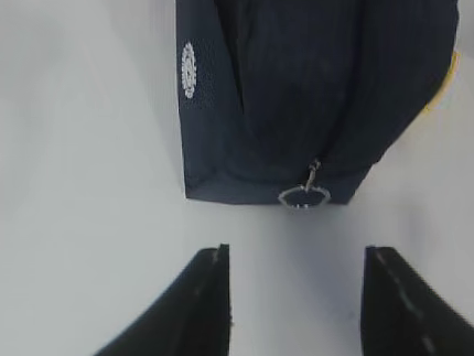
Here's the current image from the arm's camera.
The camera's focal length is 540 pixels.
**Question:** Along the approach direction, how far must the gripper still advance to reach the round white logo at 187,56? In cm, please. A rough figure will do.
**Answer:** 23cm

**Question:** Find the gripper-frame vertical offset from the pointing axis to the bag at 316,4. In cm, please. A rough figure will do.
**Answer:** up by 5cm

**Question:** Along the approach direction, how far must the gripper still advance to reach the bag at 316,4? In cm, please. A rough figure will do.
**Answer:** 12cm

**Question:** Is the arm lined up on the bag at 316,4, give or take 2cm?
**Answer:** no

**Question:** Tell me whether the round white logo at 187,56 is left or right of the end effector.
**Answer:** left

